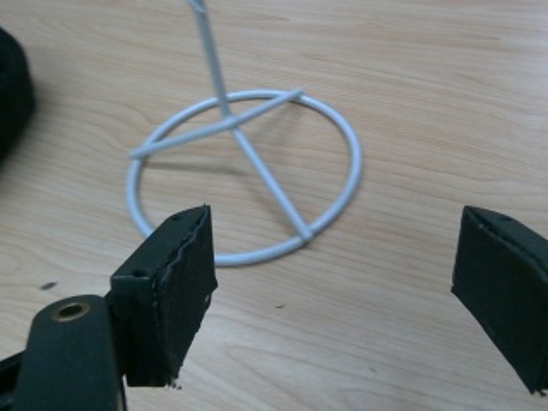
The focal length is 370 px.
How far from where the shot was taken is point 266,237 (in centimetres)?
18.8

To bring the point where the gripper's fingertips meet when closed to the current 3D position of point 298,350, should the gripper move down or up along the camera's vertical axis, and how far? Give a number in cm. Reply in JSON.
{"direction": "down", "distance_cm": 5.3}

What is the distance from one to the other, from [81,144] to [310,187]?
15.9 cm

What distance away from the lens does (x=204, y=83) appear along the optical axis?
0.281 meters

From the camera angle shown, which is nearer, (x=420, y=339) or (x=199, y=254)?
(x=199, y=254)

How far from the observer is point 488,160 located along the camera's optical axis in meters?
0.198

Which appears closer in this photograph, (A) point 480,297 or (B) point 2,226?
(A) point 480,297

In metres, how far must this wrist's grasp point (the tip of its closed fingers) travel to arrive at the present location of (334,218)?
0.078

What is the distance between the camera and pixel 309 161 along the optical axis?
21.7 cm

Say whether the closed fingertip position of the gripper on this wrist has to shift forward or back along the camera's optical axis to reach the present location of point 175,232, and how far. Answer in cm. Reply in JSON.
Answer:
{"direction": "back", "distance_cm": 2.5}

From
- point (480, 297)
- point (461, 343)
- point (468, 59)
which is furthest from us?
point (468, 59)

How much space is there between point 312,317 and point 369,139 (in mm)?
115

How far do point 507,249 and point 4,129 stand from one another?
11.06 inches

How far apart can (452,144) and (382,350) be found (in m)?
0.128

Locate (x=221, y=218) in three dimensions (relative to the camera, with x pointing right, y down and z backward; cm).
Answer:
(-2.7, 0.7, -19.9)

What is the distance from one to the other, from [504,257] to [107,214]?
0.197m

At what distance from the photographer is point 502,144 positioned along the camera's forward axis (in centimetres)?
20.4

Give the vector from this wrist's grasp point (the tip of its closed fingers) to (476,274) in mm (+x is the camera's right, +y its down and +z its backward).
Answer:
(31, 10, 25)

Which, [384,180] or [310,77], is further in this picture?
[310,77]

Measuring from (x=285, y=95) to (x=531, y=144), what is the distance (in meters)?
0.148

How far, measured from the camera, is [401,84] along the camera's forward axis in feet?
0.821

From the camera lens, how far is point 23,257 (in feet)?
0.665

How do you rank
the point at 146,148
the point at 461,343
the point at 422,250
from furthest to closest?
the point at 146,148 > the point at 422,250 > the point at 461,343

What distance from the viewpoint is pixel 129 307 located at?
68mm

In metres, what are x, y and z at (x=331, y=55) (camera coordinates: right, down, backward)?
(0.044, -0.115, -0.283)

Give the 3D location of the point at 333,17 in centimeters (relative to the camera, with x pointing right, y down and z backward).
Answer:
(5.2, -16.4, -32.1)

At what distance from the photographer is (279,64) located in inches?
11.23
